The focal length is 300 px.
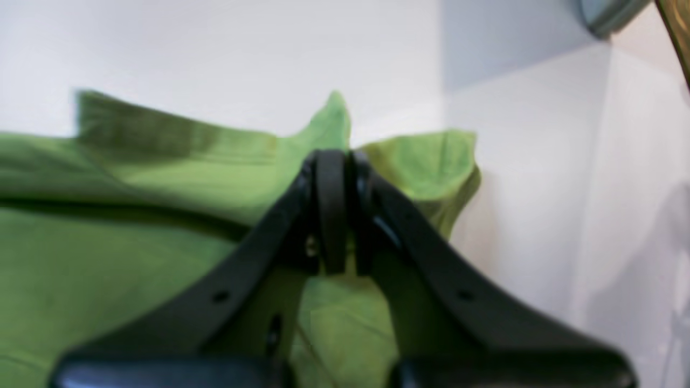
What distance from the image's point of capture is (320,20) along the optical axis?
20.9 centimetres

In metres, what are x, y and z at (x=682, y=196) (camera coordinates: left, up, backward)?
(-0.245, -0.001, -0.210)

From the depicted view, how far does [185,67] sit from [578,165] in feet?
0.881

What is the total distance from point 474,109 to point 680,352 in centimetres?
19.4

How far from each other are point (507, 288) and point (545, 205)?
0.063 m

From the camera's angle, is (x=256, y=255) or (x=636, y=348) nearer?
(x=256, y=255)

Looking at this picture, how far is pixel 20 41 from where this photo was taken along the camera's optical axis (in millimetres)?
172

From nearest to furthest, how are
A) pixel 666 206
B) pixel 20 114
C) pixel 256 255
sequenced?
pixel 256 255
pixel 20 114
pixel 666 206

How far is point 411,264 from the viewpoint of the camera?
0.224 feet

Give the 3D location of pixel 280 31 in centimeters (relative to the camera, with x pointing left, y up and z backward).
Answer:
(4.5, 11.1, -20.1)

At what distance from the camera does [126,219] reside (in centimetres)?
13.8

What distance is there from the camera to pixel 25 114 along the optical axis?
0.159 m

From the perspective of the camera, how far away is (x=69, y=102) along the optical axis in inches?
6.50

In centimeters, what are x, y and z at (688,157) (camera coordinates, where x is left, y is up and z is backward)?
(-26.5, 2.9, -22.3)

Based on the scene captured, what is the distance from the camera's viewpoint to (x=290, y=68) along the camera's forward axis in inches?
7.61

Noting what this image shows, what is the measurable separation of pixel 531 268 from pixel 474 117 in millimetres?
103

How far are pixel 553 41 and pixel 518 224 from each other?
0.544 feet

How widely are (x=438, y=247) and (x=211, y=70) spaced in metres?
0.180

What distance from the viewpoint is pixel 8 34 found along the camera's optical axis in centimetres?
17.2

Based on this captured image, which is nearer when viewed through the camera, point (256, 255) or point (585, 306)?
point (256, 255)

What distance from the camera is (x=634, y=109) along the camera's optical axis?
0.751ft

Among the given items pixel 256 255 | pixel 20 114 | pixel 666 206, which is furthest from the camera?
pixel 666 206

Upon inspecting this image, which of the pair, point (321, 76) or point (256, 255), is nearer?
point (256, 255)
